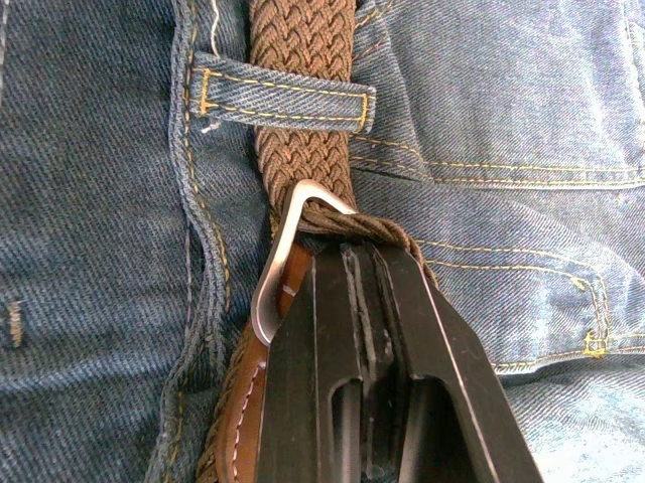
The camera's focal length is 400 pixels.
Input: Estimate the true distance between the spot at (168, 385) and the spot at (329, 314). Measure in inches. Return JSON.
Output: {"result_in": 1.7}
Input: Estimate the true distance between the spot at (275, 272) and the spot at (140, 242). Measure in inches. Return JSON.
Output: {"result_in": 1.1}
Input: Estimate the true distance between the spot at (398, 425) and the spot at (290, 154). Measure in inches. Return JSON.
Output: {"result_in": 2.4}
